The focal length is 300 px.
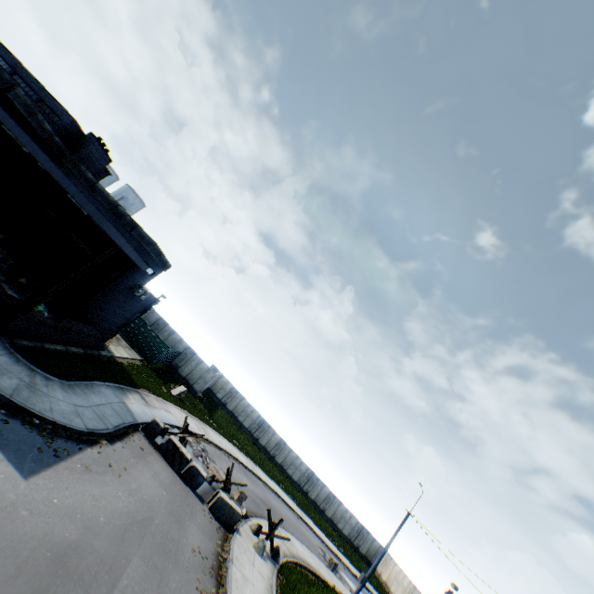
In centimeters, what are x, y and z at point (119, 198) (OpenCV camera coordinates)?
(-2644, -1471, 4419)

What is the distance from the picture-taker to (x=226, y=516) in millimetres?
15742

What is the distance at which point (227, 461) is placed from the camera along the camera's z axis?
2569 cm

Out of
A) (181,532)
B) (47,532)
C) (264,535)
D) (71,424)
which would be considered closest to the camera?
(47,532)

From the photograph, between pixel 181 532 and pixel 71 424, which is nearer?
pixel 71 424

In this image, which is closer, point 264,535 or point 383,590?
point 264,535

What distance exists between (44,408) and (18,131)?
10.9m

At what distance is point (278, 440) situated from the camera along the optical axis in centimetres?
4641

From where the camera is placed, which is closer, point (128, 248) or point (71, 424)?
point (71, 424)

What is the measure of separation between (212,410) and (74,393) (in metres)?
25.5

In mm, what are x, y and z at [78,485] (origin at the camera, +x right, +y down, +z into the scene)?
(-6807, 5882, 9250)

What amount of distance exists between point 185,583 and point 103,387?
10139 mm

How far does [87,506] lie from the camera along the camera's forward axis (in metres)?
8.92

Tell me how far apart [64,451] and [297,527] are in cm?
2553

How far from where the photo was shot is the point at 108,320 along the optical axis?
1997 centimetres

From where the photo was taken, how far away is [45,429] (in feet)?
32.7

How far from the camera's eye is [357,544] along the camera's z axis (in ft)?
147

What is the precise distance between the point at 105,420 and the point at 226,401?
34.9 metres

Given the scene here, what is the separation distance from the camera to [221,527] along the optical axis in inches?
592

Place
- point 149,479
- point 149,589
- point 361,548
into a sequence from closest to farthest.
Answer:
point 149,589 → point 149,479 → point 361,548

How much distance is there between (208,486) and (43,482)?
11.5 metres

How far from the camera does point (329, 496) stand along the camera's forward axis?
45.8m

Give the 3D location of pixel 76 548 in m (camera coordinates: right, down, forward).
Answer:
(-5.59, 6.39, 7.54)
